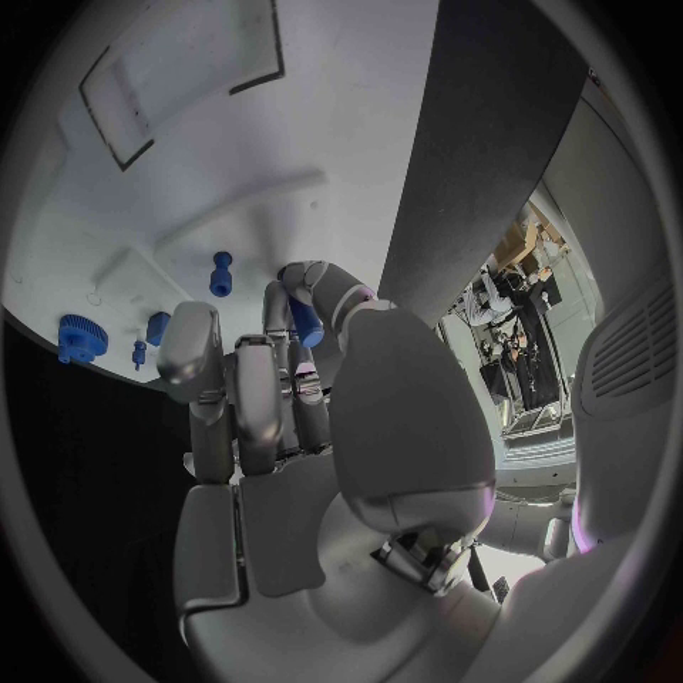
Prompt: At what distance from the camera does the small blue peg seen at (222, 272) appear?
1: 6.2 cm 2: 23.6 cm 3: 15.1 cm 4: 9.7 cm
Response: 4

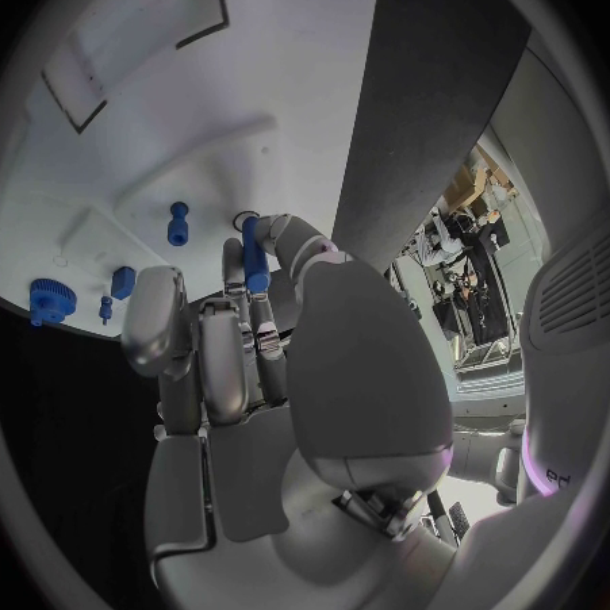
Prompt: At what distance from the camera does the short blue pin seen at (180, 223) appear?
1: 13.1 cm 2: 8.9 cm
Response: 2

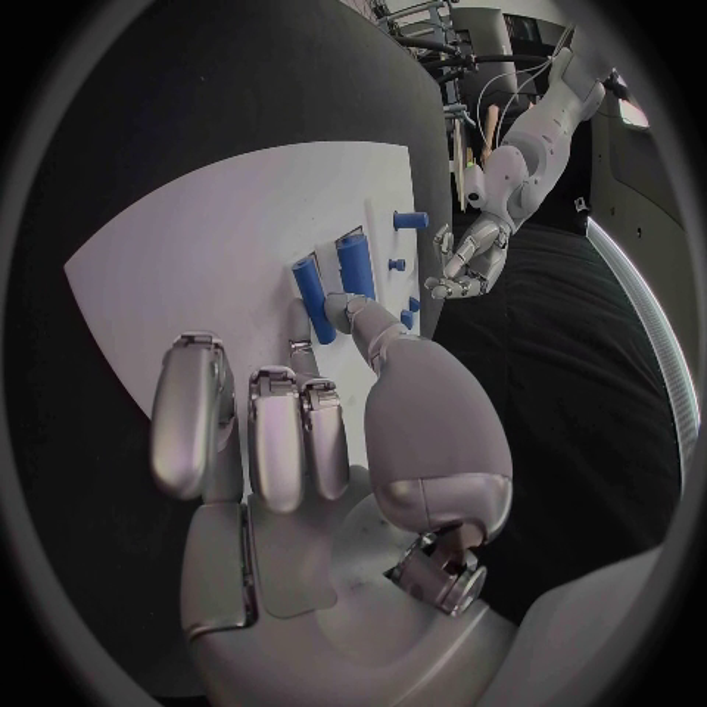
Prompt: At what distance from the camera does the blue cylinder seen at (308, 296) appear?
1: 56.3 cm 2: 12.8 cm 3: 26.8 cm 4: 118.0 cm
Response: 2

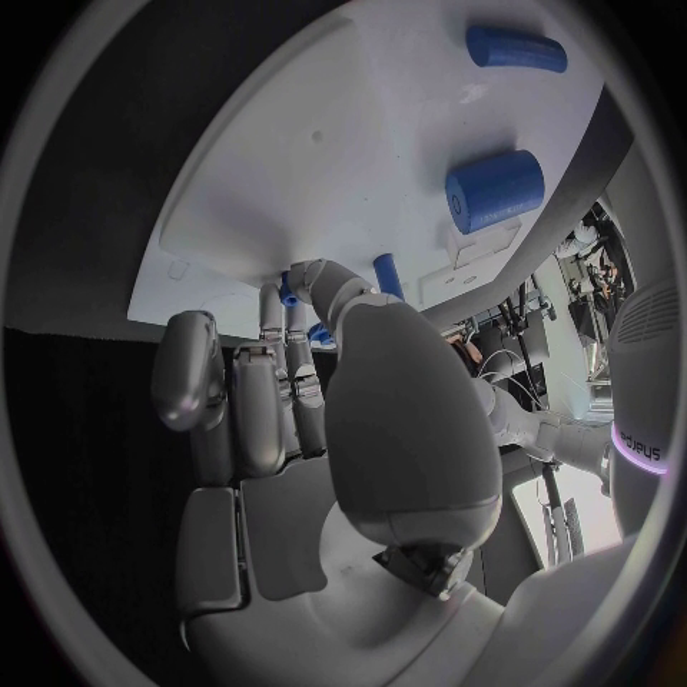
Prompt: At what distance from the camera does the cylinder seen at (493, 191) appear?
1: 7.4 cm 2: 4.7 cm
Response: 1

